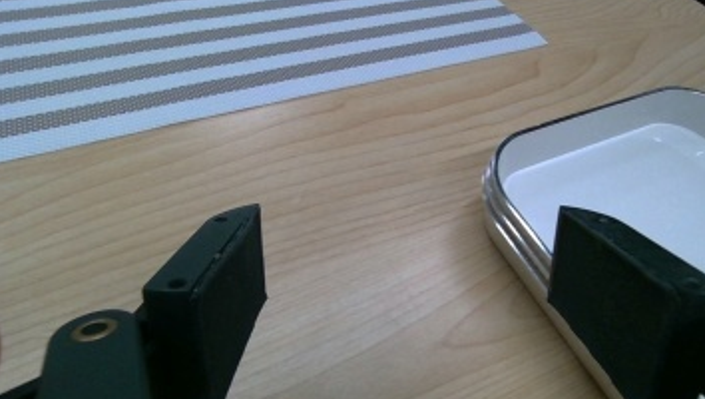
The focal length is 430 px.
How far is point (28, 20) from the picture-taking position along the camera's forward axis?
9.60 inches

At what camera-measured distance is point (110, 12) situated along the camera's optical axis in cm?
25.6

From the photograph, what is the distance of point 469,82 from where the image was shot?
25.1 centimetres

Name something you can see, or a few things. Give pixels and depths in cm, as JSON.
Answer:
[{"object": "tray", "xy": [646, 170], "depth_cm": 21.7}]

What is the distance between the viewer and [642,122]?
22.7cm

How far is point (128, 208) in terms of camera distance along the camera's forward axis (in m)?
0.179

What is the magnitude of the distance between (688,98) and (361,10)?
19.5 centimetres

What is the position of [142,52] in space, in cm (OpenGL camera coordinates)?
(-11.3, 7.9, -23.8)

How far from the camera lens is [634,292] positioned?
73 millimetres

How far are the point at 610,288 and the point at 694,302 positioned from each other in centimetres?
1.7

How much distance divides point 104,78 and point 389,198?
0.156m

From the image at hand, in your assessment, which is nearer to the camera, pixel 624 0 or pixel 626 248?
pixel 626 248

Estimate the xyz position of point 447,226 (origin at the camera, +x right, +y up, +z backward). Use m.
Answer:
(0.042, -0.012, -0.189)

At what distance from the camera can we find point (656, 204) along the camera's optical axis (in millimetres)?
204

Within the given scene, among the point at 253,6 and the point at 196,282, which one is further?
the point at 253,6

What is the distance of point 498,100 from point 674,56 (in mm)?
156

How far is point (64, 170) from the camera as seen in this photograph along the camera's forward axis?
188mm

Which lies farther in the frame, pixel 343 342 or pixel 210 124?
pixel 210 124
